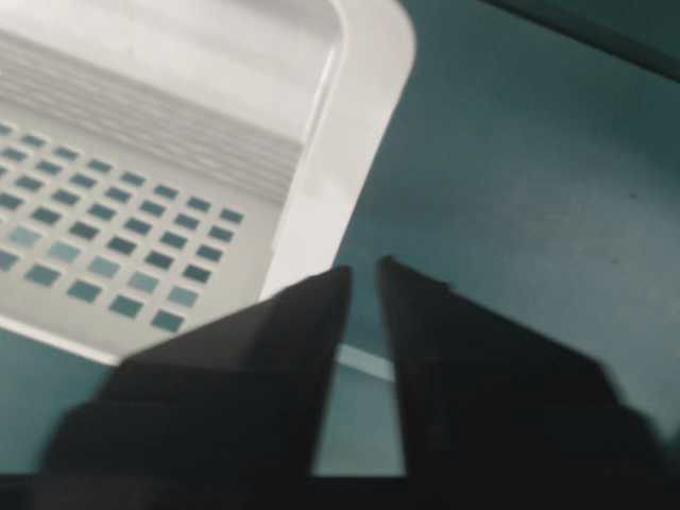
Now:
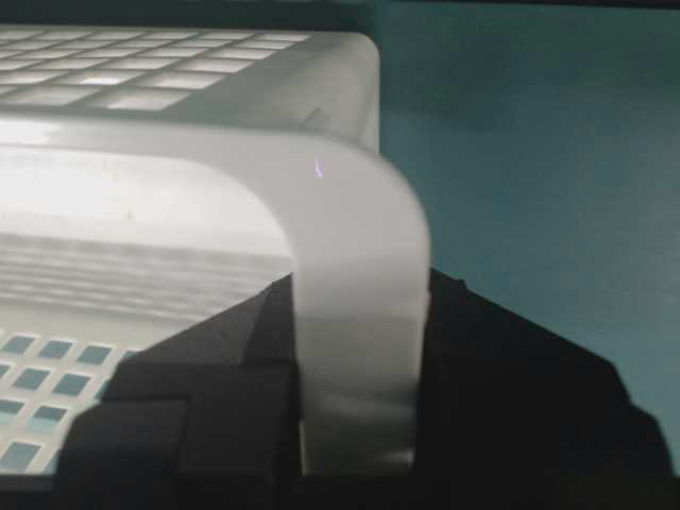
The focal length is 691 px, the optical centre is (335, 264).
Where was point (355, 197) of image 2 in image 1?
[401, 33]
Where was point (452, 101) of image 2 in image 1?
hidden
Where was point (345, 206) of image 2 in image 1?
[395, 37]
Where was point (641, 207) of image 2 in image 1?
[495, 154]
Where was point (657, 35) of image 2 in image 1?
[536, 44]
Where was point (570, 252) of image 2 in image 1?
[443, 173]
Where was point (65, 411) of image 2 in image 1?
[48, 185]
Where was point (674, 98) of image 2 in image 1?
[534, 87]
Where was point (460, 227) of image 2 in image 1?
hidden
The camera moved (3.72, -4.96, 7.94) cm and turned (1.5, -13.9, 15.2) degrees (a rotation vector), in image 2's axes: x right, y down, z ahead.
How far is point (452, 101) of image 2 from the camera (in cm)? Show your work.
Match in image 1: hidden, so can't triangulate
Depth by eye ≈ 19.4 cm
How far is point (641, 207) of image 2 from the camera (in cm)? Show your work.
Match in image 1: (495, 154)
Lens distortion: small
Without the rotation = (495, 154) rotated by (-1.5, 13.9, -15.2) degrees = (646, 99)
Shift in y = 99 − 207 = -108 px
Pixels from centre = 99 − 264 = -165 px
Depth = (focal length × move down − pixels from centre × move ahead) ÷ shift = (691 × (-4.96) − (-165) × 7.94) ÷ (-108) = (-3427.36 − (-1310.1)) ÷ (-108) = -2117.26 ÷ (-108) = 19.6 cm
